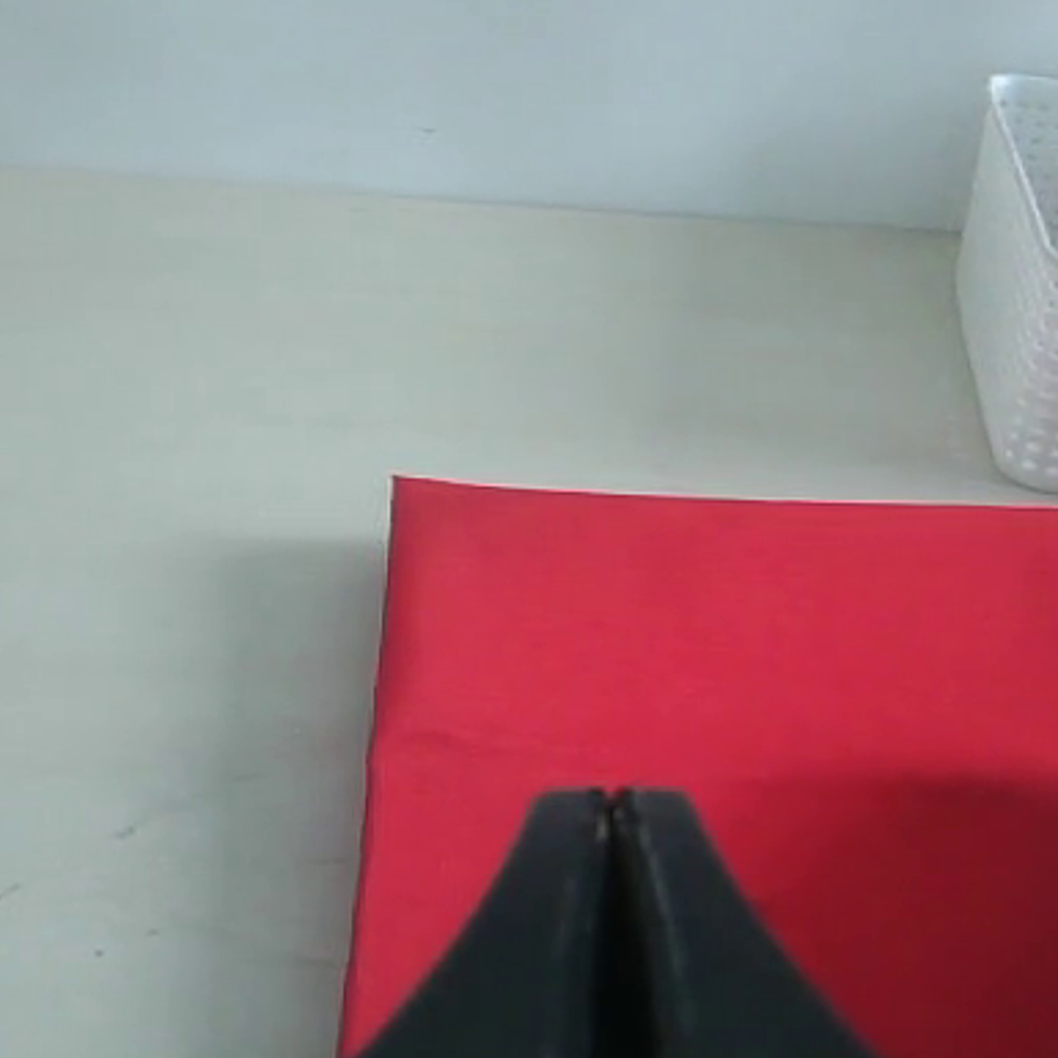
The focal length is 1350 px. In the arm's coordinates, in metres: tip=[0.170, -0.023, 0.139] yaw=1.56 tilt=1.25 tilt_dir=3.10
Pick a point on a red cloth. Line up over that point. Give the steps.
Red cloth: at (781, 647)
Spot straight below the gripper: below the image
Error right in the image ~ 0.063 m
Error up in the image ~ 0.203 m
Image right, in the arm's axes = (cos(yaw), sin(yaw)) = (cos(1.56), sin(1.56)) = (0.011, 1.000)
Image up, in the arm's axes = (-sin(yaw), cos(yaw)) = (-1.000, 0.011)
Move = error right * image right + error up * image up = 0.063 * (0.011, 1.000) + 0.203 * (-1.000, 0.011) = (-0.202, 0.065) m
New position = tip + move = (0.170, -0.023) + (-0.202, 0.065) = (-0.032, 0.042) m
Length of the move = sqrt((-0.202)**2 + 0.065**2) = 0.212 m
Lined up before moving (within 0.02 m)? 0.212 >= 0.02, so no
